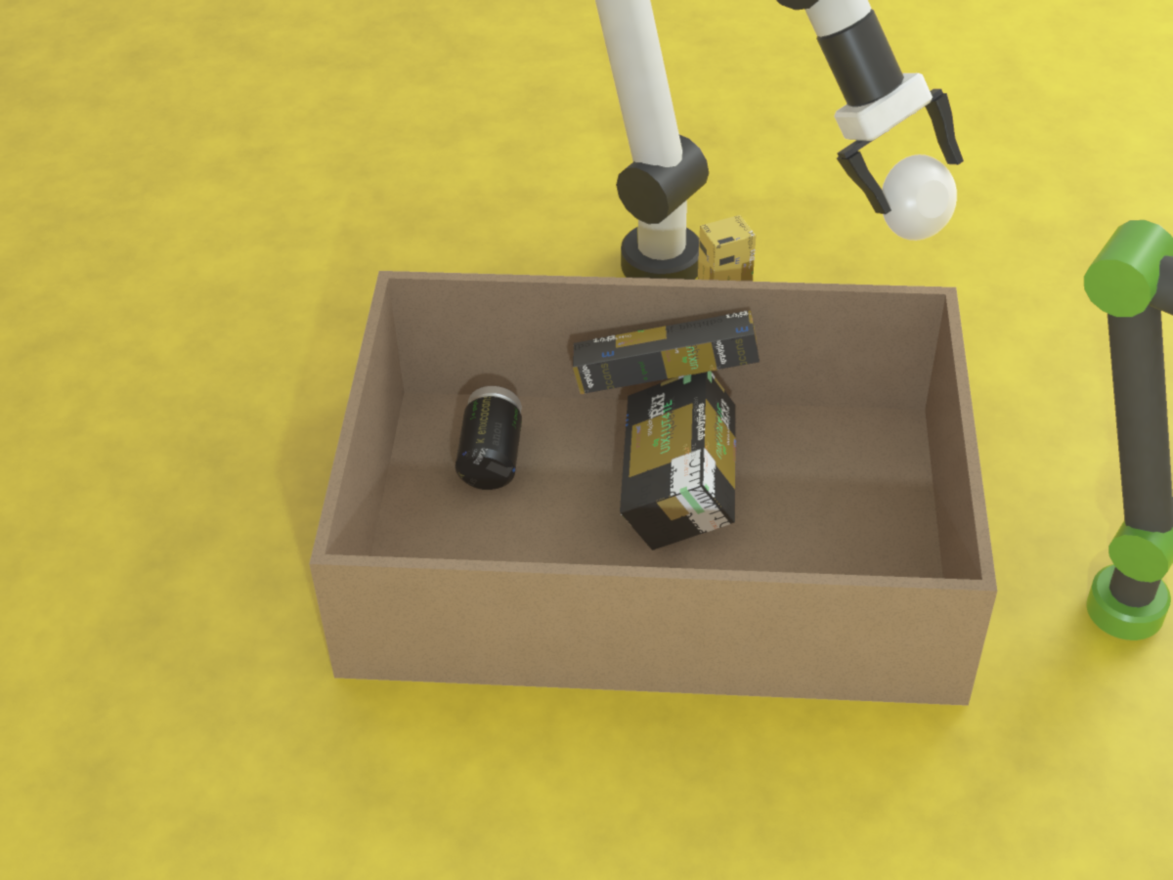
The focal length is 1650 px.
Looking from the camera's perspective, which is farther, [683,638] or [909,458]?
[909,458]

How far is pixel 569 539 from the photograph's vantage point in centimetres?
169.0

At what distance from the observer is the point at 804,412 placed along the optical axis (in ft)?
5.941

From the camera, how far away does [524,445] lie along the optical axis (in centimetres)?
178.4

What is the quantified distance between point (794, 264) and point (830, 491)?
37.2cm

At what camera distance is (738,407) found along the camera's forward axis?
1818 mm

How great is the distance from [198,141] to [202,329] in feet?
1.239

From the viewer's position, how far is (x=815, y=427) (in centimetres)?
179.4

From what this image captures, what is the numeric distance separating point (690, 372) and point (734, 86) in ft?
2.271

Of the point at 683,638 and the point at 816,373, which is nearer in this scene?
the point at 683,638

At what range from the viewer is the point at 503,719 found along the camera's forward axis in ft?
5.059

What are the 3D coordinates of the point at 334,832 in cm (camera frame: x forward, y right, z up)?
(146.2, -22.3, -34.8)

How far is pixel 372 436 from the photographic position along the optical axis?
1670 mm

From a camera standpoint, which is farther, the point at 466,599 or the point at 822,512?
the point at 822,512

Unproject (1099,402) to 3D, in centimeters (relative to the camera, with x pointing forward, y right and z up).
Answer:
(181.7, 56.5, 4.1)

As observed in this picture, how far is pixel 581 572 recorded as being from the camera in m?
1.444

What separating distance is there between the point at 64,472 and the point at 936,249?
41.27 inches
